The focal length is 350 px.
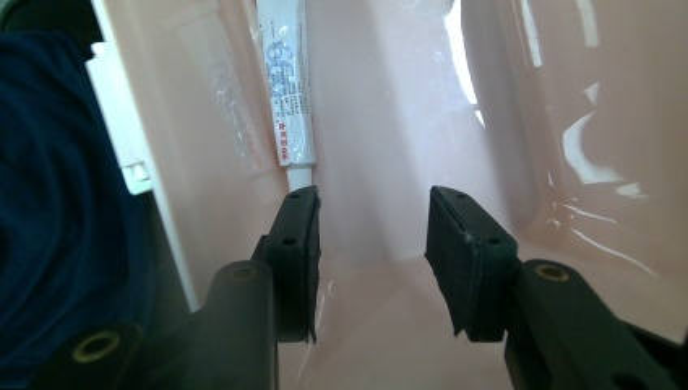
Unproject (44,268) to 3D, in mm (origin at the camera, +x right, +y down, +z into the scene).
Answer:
(-229, 57, 269)

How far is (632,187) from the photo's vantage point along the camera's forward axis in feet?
0.672

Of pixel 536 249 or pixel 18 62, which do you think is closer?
pixel 536 249

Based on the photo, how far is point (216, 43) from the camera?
0.710 ft

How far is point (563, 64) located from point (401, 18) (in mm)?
96

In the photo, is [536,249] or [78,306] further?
[78,306]

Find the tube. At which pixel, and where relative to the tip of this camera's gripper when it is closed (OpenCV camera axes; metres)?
(284, 90), offset (-0.043, -0.067, 0.093)

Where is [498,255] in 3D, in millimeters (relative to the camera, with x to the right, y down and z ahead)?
(32, 13, 72)

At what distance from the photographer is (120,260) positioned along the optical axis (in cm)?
28.8

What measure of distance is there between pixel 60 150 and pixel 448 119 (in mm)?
287

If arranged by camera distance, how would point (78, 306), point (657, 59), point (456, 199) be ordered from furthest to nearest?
point (78, 306), point (657, 59), point (456, 199)

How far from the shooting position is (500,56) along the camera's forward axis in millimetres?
203

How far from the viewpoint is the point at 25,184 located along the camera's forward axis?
0.261 metres

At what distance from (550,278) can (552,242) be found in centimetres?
17.2

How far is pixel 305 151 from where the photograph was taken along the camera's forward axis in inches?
8.17

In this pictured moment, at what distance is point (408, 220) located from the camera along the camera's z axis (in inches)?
8.82

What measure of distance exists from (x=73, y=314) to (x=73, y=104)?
0.169 meters

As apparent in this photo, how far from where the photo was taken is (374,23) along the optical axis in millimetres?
211
